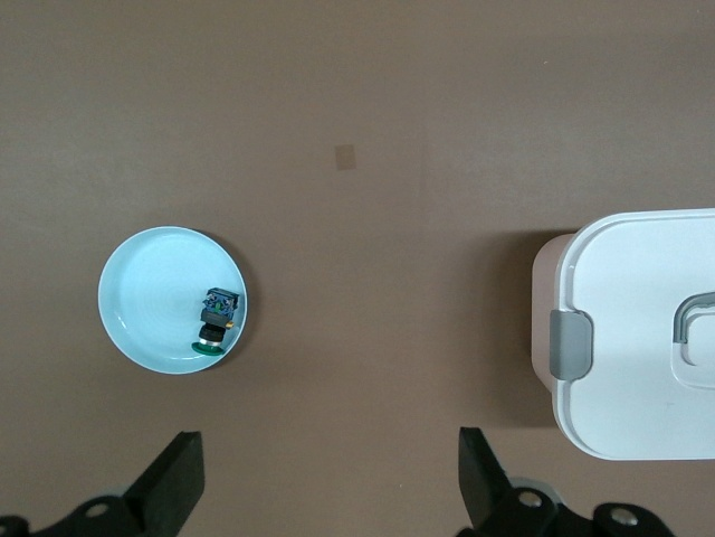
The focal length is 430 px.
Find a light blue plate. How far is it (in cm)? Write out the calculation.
Location: (140, 302)
Edges: (97, 300), (247, 300)
Apparent size = 247 - 97 = 150 px
Physical size ≈ 18.5 cm
Depth = focal length · physical size / apparent size = 430 · 18.5 / 150 = 53.0 cm
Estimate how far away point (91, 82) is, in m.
0.520
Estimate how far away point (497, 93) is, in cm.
51.8
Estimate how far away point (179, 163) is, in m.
0.530
